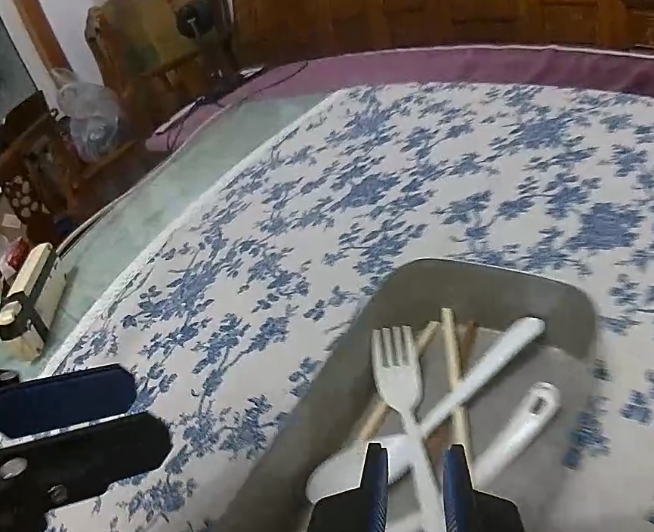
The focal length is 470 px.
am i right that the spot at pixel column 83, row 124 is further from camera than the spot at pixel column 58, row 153 Yes.
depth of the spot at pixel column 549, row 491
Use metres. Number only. 0.18
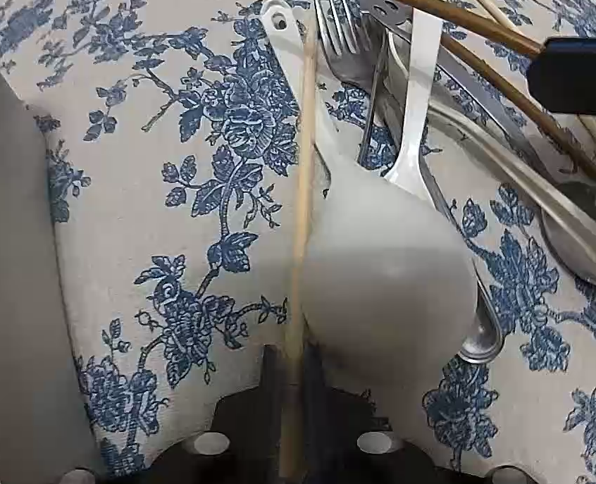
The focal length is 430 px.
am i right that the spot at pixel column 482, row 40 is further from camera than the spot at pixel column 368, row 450 Yes.
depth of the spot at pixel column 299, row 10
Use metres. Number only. 0.21
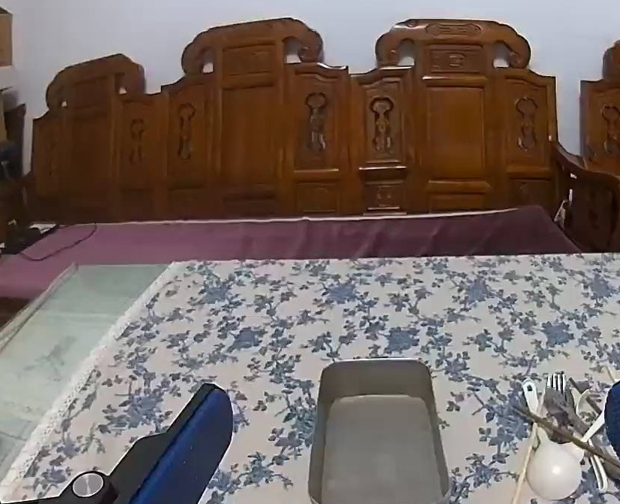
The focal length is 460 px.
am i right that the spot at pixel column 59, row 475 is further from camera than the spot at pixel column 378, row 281 No.
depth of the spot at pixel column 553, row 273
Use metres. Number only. 0.78
